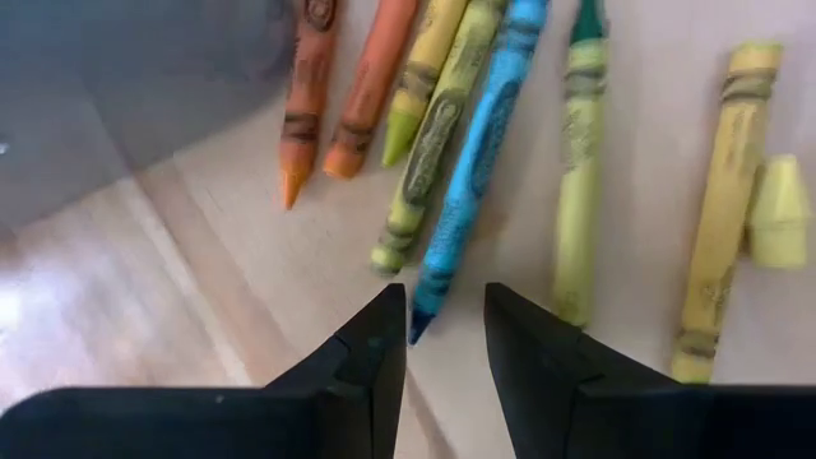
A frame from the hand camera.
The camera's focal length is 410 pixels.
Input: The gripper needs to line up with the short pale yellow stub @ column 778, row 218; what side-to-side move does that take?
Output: Right by 7.5 cm
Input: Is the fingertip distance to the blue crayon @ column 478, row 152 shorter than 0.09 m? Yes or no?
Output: Yes
